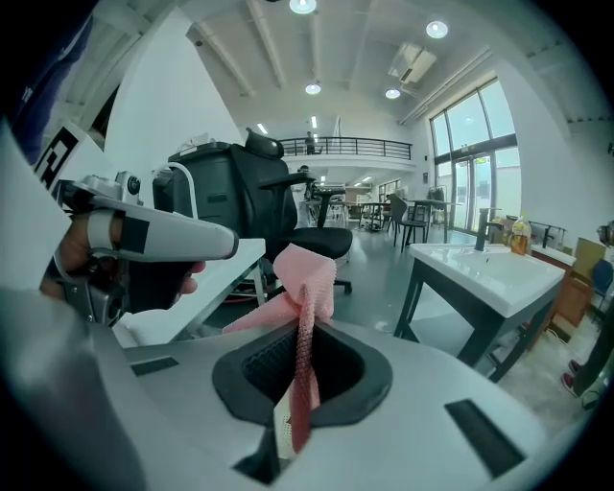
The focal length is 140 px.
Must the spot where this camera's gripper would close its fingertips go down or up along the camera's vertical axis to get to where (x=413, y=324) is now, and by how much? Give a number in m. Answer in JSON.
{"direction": "down", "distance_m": 0.273}

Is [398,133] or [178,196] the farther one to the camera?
[398,133]

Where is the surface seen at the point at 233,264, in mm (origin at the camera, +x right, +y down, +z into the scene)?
(-181, 42, 330)

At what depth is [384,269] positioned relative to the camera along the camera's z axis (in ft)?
4.316

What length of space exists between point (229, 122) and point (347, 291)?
11.967ft

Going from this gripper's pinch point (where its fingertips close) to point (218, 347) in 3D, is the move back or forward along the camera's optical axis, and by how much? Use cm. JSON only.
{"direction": "back", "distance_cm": 4.8}

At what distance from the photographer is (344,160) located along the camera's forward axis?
5.040 metres

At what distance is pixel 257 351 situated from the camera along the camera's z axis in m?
0.060

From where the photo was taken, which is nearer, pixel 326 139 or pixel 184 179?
pixel 184 179

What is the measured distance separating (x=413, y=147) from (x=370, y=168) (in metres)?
2.084

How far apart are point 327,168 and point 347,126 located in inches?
75.16

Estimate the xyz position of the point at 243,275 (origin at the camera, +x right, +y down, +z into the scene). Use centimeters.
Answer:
(-18.4, 8.1, 38.8)

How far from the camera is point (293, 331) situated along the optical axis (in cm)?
8.5

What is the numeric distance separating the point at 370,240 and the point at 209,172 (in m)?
2.519

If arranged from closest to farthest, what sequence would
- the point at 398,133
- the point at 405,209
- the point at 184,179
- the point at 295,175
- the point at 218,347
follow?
the point at 218,347
the point at 295,175
the point at 184,179
the point at 405,209
the point at 398,133

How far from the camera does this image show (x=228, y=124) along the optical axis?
7.115 ft

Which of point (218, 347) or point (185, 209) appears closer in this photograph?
point (218, 347)

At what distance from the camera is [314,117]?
176.65 inches

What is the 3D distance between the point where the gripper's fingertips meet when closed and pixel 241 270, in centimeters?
31.1

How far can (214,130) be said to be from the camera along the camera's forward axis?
67.78 inches

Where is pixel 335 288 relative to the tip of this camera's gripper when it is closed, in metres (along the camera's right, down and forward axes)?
(0.216, 0.260, 0.962)

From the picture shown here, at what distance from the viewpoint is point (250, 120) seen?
14.495 ft

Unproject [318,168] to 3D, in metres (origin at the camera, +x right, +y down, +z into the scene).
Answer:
(0.449, -3.174, 5.397)

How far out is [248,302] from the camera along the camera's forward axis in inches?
35.34

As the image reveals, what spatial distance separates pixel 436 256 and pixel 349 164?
580.7 centimetres

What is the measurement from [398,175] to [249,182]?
6675 mm

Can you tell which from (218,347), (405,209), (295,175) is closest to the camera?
(218,347)
